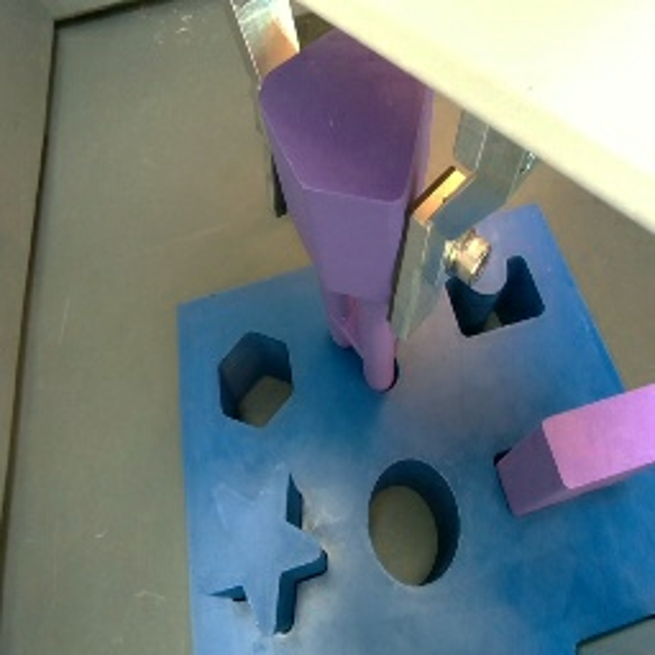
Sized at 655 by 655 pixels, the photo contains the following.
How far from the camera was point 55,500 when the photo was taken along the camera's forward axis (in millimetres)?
256

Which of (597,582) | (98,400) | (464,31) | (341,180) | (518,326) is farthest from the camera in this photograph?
(98,400)

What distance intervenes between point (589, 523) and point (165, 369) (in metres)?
0.260

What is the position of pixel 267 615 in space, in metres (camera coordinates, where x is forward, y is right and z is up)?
(0.138, -0.018, -0.074)

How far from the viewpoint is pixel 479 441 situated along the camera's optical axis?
20.3cm

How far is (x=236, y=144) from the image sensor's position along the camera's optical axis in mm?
355

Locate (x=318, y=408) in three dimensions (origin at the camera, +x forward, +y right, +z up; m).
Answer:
(0.215, -0.001, -0.031)

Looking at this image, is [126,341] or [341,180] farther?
[126,341]

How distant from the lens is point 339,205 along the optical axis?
0.403 ft

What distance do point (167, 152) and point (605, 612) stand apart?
384mm

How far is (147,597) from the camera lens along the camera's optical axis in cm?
23.3

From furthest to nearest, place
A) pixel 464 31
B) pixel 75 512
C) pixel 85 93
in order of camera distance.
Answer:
pixel 85 93
pixel 75 512
pixel 464 31

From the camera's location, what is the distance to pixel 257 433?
212 mm

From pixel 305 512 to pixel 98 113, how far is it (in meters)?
0.356

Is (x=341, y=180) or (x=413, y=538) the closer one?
(x=341, y=180)

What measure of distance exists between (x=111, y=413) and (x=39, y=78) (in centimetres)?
28.2

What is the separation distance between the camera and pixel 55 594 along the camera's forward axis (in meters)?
0.237

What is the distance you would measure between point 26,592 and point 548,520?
0.293m

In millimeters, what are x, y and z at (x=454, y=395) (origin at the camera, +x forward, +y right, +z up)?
(212, 71, -26)

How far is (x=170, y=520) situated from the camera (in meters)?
0.247

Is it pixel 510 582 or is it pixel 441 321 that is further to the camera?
pixel 441 321

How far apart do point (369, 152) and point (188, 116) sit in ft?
0.995

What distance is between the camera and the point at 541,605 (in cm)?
17.6
